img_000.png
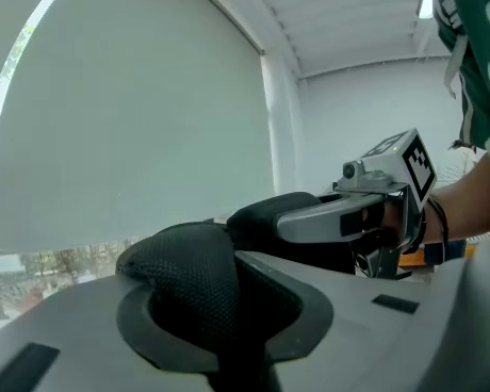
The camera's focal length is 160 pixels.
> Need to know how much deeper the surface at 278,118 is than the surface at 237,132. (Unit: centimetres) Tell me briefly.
Something like 55.8 centimeters.
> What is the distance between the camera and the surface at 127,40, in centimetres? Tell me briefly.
It's roughly 37.1 centimeters from the lens.
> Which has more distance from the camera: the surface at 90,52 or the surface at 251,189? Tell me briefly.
The surface at 251,189 is the more distant one.
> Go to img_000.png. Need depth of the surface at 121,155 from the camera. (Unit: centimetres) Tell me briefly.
The surface at 121,155 sits about 45.2 centimeters away.
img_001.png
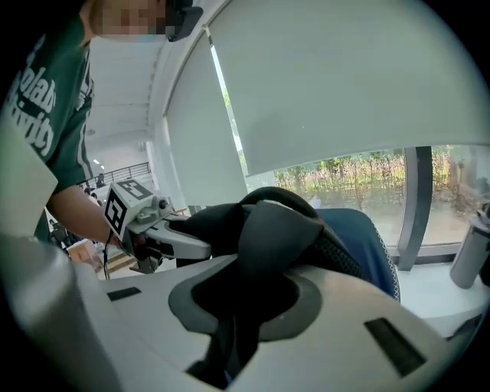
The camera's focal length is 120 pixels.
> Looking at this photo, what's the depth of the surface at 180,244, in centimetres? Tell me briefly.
Approximately 13.5 centimeters.
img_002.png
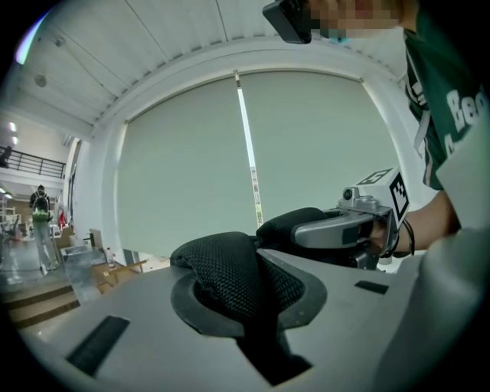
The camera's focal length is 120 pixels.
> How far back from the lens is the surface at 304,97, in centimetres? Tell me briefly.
The surface at 304,97 sits about 94.0 centimeters away.
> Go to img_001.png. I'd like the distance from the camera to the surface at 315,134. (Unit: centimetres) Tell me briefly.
I'd say 39.6 centimeters.
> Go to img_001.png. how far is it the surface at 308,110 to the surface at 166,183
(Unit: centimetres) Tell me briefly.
The distance is about 246.4 centimeters.
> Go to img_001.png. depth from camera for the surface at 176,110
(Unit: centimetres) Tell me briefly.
It's about 141.1 centimeters away.
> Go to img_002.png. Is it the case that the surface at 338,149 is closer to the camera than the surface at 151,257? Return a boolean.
True
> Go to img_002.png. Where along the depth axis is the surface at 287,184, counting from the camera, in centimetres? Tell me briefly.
87.8 centimeters, roughly.
